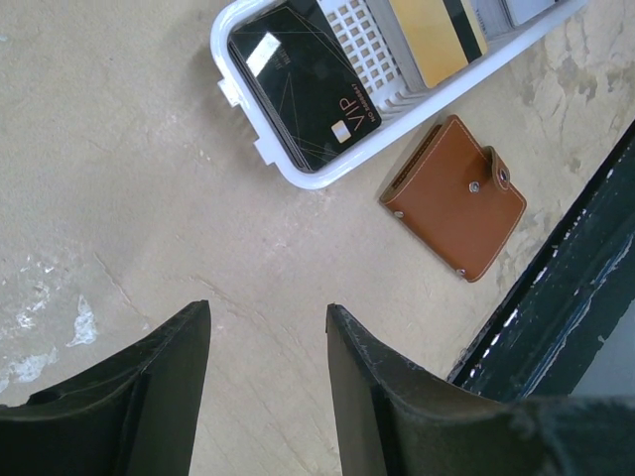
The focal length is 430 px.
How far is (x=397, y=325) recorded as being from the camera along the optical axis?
0.329 m

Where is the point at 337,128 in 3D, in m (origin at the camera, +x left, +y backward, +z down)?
(-0.011, -0.247, -0.063)

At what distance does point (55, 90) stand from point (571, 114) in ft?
1.260

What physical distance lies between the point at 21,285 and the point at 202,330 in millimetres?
159

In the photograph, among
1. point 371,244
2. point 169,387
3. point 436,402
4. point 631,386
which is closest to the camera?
point 436,402

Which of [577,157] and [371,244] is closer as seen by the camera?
[371,244]

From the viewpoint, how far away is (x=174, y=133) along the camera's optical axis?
246mm

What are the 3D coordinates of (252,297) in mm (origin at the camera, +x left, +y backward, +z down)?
(43, -279, 40)

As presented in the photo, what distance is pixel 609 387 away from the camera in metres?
0.428

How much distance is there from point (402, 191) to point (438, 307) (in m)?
0.105

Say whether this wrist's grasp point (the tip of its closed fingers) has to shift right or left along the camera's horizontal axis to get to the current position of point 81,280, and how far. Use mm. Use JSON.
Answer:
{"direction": "left", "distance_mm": 118}

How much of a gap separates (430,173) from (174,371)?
0.807 ft

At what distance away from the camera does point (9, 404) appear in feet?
0.751

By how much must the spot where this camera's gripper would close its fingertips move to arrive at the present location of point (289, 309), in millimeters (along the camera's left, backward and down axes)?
(2, -144, 24)

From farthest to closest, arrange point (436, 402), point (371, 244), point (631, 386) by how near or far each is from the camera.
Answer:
1. point (631, 386)
2. point (371, 244)
3. point (436, 402)

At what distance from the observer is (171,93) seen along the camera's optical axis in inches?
9.54

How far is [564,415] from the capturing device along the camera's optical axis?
34 mm

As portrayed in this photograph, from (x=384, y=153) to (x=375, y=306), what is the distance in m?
0.111

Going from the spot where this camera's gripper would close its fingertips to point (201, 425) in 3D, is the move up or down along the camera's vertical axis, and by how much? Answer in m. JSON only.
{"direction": "down", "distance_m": 0.099}

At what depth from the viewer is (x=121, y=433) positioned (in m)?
0.066

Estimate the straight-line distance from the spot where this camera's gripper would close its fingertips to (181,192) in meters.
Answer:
0.134

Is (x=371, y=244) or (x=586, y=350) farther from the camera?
(x=586, y=350)

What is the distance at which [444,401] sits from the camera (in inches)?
2.74

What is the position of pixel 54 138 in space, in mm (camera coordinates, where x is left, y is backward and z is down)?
(143, -221, -54)

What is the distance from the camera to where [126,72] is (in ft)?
0.759

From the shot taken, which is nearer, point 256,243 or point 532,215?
point 256,243

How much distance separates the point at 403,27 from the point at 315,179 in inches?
4.29
